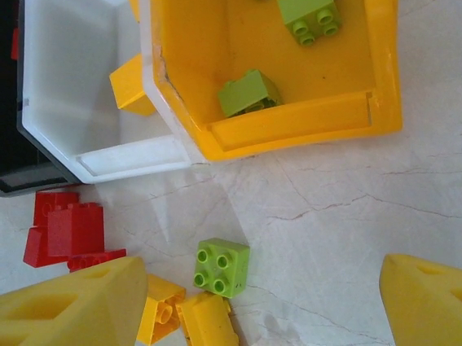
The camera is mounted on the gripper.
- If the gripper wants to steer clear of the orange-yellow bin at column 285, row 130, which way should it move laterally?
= left
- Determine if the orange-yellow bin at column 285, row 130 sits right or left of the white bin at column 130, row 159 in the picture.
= right
